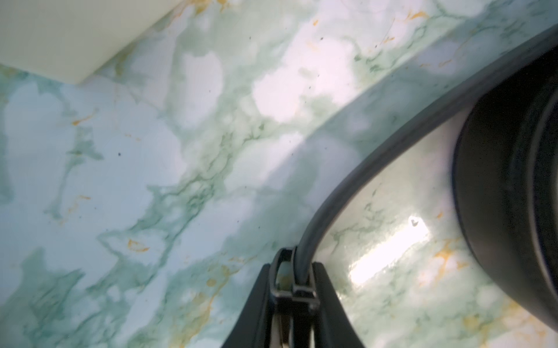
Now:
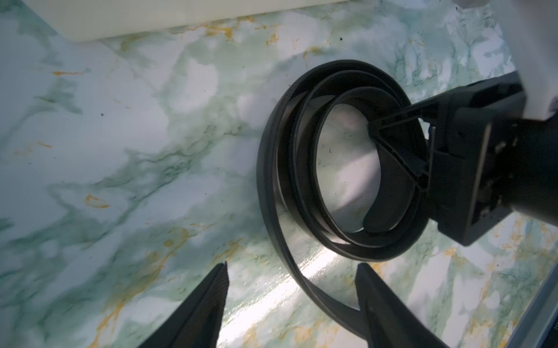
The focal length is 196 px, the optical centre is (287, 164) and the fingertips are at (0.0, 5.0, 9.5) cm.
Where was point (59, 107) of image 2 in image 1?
[85, 157]
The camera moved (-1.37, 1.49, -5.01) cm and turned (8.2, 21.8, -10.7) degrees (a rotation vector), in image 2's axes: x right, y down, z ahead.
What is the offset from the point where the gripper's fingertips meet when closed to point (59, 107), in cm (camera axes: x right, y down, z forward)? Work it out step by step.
In image 1: (85, 157)
Lens distortion: small
Without the rotation = (85, 157) rotated by (-8.2, -21.8, 10.7) degrees = (-174, 113)
Shift in x = -174 - 59 = -233 px
Pixels from centre = -174 - 287 = -461 px
Depth = (focal length * move right - pixels from centre * move ahead) / shift = (196 * (-1.37) - (-461) * (-5.01)) / (-233) = (-268.52 - 2309.61) / (-233) = -2578.13 / (-233) = 11.1 cm
Right of the camera ≈ -13.0 cm
Down from the camera ≈ -3.0 cm
From the fingertips = (right, down, depth) - fingertips = (-13.0, -3.0, 11.1) - (0.0, 5.0, 9.5) = (-13.0, -8.0, 1.6) cm
Is that point where the fingertips would close? no
